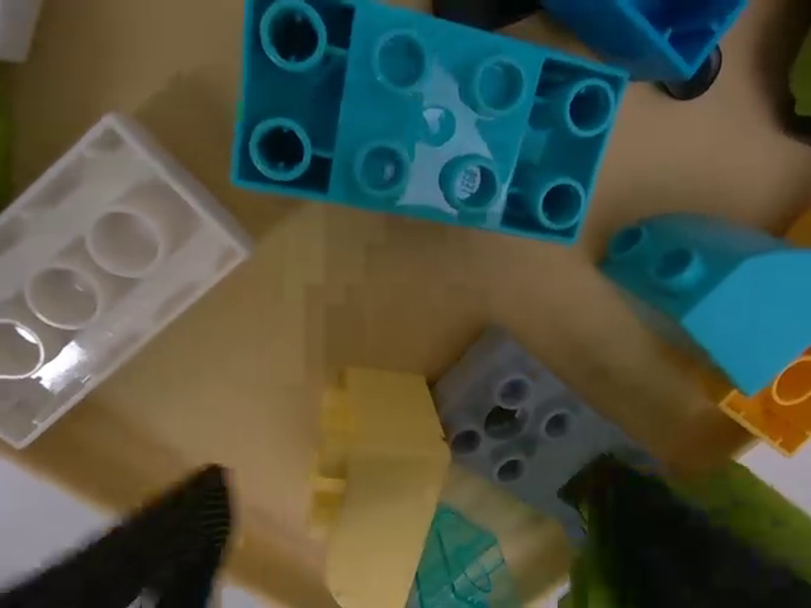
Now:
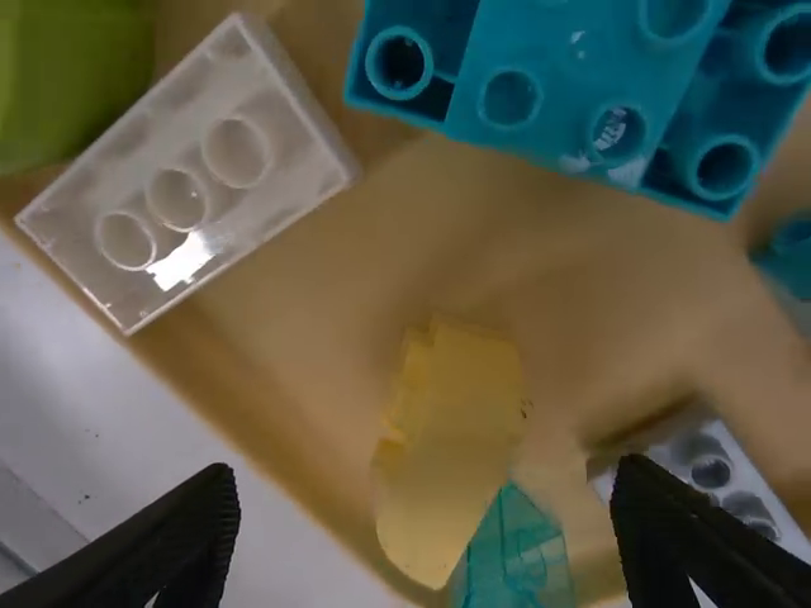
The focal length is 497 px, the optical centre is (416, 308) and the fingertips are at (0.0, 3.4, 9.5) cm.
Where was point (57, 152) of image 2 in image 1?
out of view
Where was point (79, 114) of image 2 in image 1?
out of view
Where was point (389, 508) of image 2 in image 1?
[337, 550]
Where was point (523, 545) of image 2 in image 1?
[465, 561]
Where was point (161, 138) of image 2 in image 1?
[39, 239]
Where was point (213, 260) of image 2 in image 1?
[111, 352]
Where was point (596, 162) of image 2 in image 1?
[460, 210]
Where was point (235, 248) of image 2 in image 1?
[134, 336]
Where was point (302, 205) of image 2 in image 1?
[201, 283]
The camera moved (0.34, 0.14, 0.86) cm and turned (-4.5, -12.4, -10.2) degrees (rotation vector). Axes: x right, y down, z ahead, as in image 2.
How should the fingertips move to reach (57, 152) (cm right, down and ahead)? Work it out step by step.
Match in image 1: out of view, so can't triangulate
Depth ≈ 9.3 cm
Right of the camera = (x − centre x) × depth ÷ focal length = (57 − 416) × 9.3 ÷ 497 = -6.7 cm
Down from the camera = (y − centre y) × depth ÷ focal length = (152 − 308) × 9.3 ÷ 497 = -2.9 cm
From the fingertips = (right, down, depth) − fingertips = (-6.7, -2.9, 9.3) − (0.0, 3.4, 9.5) = (-6.7, -6.3, -0.2) cm
Would the fingertips close on that exact spot? no
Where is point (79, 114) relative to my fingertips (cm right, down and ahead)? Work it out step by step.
Match in image 1: out of view, so can't triangulate
Depth ≈ 9.0 cm
Right of the camera ≈ -6.2 cm
Down from the camera ≈ -3.6 cm
From the fingertips = (right, down, depth) − fingertips = (-6.2, -3.6, 9.0) − (0.0, 3.4, 9.5) = (-6.2, -7.0, -0.5) cm
Would the fingertips close on that exact spot? no
